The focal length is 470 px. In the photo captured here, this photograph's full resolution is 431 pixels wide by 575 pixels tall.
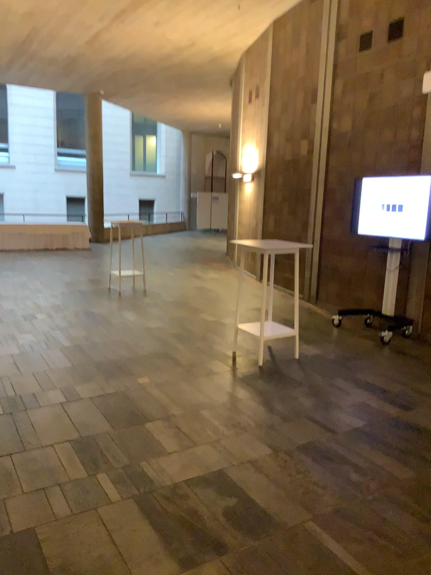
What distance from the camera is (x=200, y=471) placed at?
2748 millimetres

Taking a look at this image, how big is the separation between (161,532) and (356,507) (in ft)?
3.35

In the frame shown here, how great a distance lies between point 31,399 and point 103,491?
1351mm

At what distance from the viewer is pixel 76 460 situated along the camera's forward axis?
282 centimetres

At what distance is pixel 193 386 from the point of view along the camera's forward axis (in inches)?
157

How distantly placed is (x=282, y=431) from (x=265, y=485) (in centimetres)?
65

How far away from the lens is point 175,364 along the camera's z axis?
14.7 ft

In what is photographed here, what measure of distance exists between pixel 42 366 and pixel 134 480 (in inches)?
79.2

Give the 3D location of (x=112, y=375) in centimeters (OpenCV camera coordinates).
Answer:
(-90, 83, 416)

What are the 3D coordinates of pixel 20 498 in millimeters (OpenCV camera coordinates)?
(-1014, 1133, 2469)

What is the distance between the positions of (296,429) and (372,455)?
0.54 m

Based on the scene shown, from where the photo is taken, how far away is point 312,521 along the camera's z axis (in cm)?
237

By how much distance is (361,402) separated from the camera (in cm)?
375

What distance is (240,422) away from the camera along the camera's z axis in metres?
3.38

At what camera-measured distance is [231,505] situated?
8.07 ft

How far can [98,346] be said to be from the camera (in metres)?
4.89

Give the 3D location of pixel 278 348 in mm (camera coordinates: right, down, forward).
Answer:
(648, 681, 4816)
